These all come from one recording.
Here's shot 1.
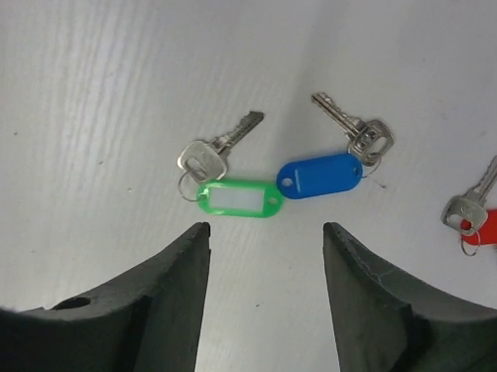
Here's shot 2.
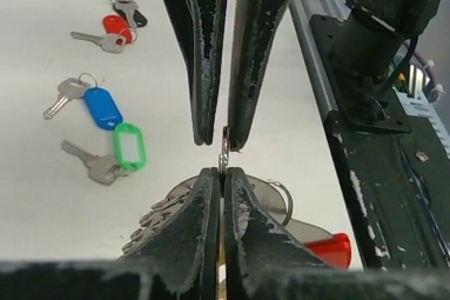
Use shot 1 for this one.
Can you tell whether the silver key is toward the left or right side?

right

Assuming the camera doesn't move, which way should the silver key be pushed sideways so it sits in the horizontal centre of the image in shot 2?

right

